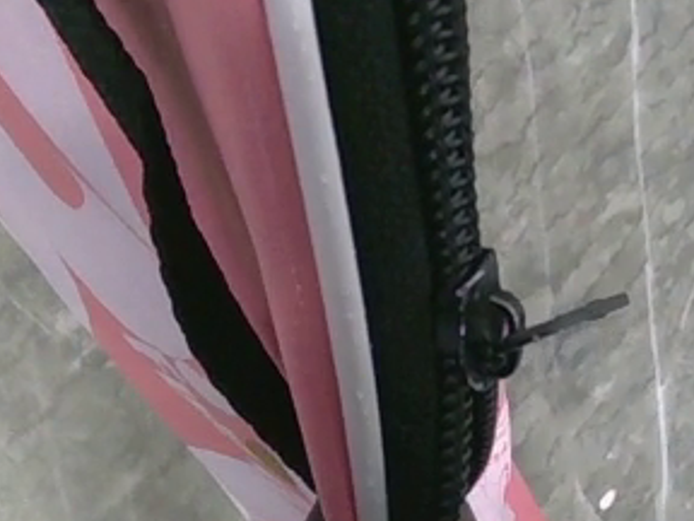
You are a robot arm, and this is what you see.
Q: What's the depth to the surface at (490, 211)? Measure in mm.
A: 309 millimetres
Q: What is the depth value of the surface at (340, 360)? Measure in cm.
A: 8.2 centimetres
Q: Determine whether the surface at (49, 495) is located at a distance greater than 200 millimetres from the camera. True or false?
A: true
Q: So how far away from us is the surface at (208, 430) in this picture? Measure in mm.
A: 272 millimetres
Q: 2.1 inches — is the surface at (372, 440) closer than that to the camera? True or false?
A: false
